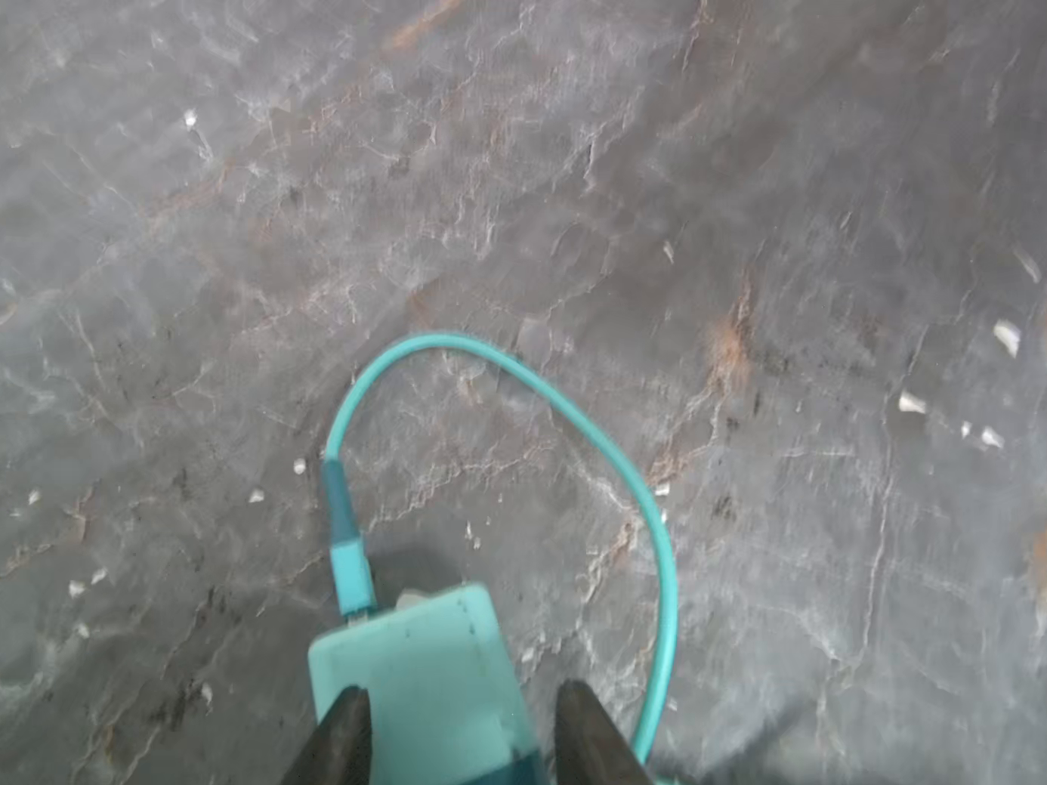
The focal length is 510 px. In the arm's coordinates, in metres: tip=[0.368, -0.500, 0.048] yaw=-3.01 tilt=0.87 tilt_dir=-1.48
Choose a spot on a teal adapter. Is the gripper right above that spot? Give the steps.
Teal adapter: pixel (440, 730)
Going straight down, the gripper lands at: (460, 719)
Error right in the image ≈ -0.003 m
Error up in the image ≈ -0.002 m
Image right, in the arm's axes = (cos(yaw), sin(yaw)) = (cos(-3.01), sin(-3.01)) = (-0.991, -0.131)
Image up, in the arm's axes = (-sin(yaw), cos(yaw)) = (0.131, -0.991)
Move = error right * image right + error up * image up = -0.003 * (-0.991, -0.131) + (-0.002) * (0.131, -0.991) = (0.003, 0.002) m
Goal = tip + move = (0.368, -0.500) + (0.003, 0.002) = (0.371, -0.498) m
Distance to move = sqrt(0.003^2 + 0.002^2) = 0.004 m
Lined up (within 0.02 m)? 0.004 < 0.02, so yes
